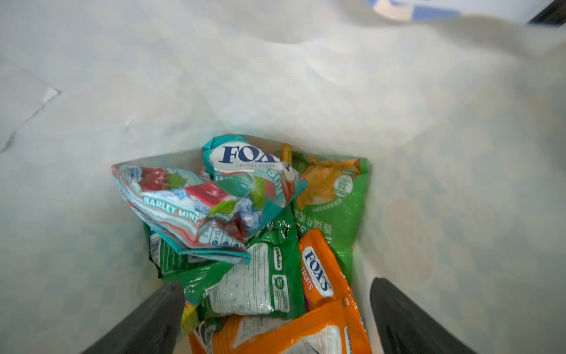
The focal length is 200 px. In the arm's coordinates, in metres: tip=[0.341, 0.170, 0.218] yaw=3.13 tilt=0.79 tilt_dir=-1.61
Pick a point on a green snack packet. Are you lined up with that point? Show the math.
Green snack packet: pixel (260, 288)
Spot straight below the gripper: (271, 267)
Offset right in the image ≈ -0.010 m
Offset up in the image ≈ -0.016 m
Image right, in the arm's axes = (cos(yaw), sin(yaw)) = (cos(3.13), sin(3.13)) = (-1.000, 0.012)
Image up, in the arm's axes = (-sin(yaw), cos(yaw)) = (-0.012, -1.000)
Move = offset right * image right + offset up * image up = -0.010 * (-1.000, 0.012) + (-0.016) * (-0.012, -1.000) = (0.010, 0.016) m
New position = tip + move = (0.341, 0.170) + (0.010, 0.016) = (0.351, 0.186) m
Length of the move = sqrt(0.010^2 + 0.016^2) = 0.019 m
Lined up (within 0.02 m)? 0.019 < 0.02, so yes
